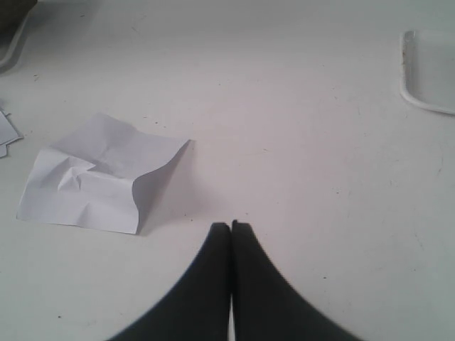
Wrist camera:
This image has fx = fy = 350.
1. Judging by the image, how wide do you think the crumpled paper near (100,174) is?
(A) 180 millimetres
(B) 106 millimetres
B
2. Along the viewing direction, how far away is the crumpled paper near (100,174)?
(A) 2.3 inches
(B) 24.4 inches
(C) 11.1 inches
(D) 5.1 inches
C
